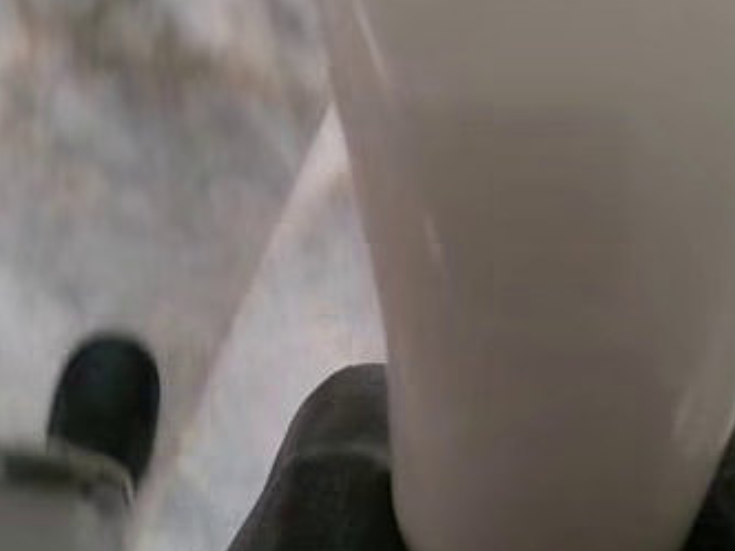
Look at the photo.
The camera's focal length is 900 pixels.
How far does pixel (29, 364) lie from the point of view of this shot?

63.1 cm

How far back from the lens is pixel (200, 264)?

64.3 cm

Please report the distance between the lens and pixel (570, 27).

6.9 cm

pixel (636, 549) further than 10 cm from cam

No

